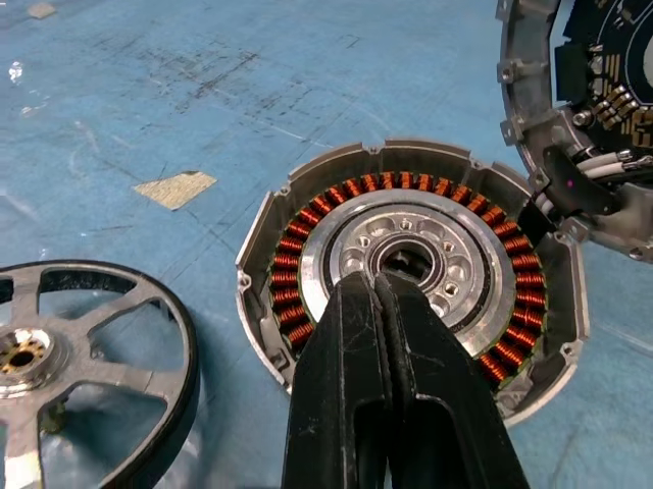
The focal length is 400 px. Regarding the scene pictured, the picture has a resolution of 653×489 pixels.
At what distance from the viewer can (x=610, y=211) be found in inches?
4.06

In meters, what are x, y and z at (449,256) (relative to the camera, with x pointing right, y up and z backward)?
(0.037, -0.003, -0.118)

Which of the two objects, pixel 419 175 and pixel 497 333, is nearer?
pixel 497 333

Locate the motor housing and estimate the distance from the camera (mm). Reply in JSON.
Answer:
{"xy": [412, 261], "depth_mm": 122}

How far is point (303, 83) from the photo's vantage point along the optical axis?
23.0 cm

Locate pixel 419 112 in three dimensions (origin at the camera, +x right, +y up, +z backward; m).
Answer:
(0.051, 0.069, -0.206)

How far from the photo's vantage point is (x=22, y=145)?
20.8cm

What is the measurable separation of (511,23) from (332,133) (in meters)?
0.100

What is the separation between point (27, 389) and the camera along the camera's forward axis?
95mm

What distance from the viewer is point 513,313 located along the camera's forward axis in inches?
4.24

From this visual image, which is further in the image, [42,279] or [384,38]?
[384,38]

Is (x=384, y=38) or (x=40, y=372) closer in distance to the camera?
(x=40, y=372)

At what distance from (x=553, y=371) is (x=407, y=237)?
0.051 meters

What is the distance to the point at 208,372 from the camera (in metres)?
0.129

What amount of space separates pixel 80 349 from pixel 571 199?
0.140m

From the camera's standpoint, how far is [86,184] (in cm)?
18.6

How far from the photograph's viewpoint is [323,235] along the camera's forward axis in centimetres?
12.3

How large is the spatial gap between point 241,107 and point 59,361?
15.8cm
